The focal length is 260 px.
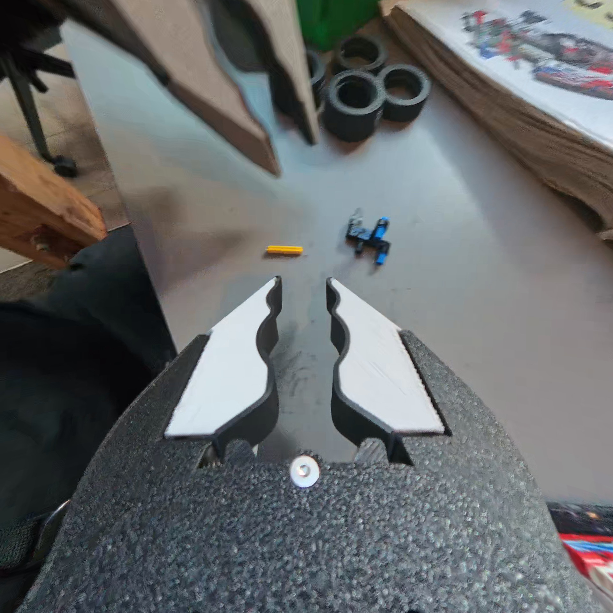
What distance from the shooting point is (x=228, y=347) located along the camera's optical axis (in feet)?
0.287

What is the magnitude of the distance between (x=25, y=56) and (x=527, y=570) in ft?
4.947

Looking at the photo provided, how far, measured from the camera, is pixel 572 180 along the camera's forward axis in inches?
7.07

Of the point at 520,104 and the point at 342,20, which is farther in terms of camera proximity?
the point at 342,20

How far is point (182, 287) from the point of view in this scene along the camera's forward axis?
0.171m

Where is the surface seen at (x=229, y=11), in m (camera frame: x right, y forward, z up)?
(-0.037, 0.123, 0.141)

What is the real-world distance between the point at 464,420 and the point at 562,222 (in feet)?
0.700

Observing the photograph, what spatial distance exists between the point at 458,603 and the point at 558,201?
10.22 inches

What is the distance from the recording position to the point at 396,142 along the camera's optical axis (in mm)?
203

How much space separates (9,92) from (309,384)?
1779 millimetres

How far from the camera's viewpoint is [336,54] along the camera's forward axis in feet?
0.666

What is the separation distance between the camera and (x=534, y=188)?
0.196 meters

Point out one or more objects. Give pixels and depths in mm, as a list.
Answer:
- yellow axle (284, 249): 175 mm
- black-blue subassembly (368, 238): 175 mm

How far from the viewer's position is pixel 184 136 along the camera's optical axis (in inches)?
7.86

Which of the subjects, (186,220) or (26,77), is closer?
(186,220)

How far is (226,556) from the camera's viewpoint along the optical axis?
4.1 cm

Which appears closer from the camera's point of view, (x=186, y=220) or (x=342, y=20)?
(x=186, y=220)

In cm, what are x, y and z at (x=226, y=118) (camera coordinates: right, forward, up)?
(-3.7, 12.0, 8.8)
